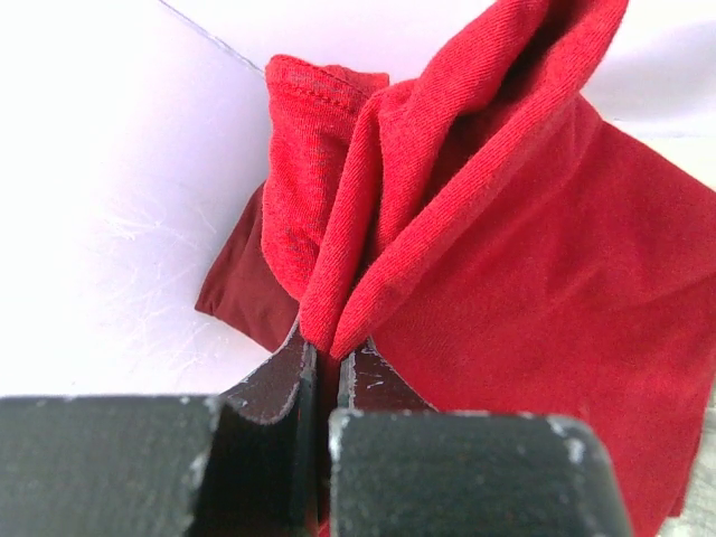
Give an estimate of the distance between the point at (101,152) and the point at (349,62). (Unit: mm)
Just about 185 millimetres.
Between the point at (318,341) and the point at (444,225), how far is it, in mm?
The distance is about 42 millimetres.
distance from camera to the point at (444,225), in mm?
Somewhere near 103 millimetres.
need distance the point at (21,39) to the point at (87,69)
(Unit: mm)
Estimated: 35 millimetres.
How much distance separates the camera from the point at (21,39), in mm?
256 millimetres, roughly.
I'd like to know which is nearer the camera: the point at (87,69) or the point at (318,341).
The point at (318,341) is closer.
How far is the point at (101,152) from me, looking through this camera, in mm?
It's 296 millimetres away.
